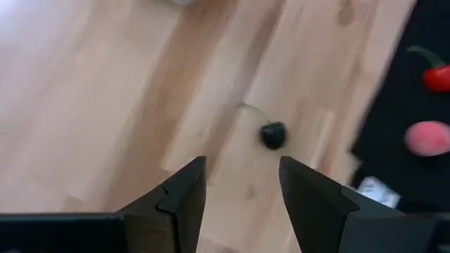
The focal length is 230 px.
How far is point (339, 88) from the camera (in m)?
0.233
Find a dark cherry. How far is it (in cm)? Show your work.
Position in the image: (272, 131)
Endpoints: (259, 135), (286, 135)
Apparent span = 286 − 259 = 27 px
Actual span ≈ 2.4 cm
Distance = focal length × actual span ÷ apparent span = 230 × 2.4 ÷ 27 = 20.4 cm
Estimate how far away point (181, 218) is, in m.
0.065
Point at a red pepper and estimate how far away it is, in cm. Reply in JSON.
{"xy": [436, 74], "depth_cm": 23.1}
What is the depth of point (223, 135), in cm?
21.0
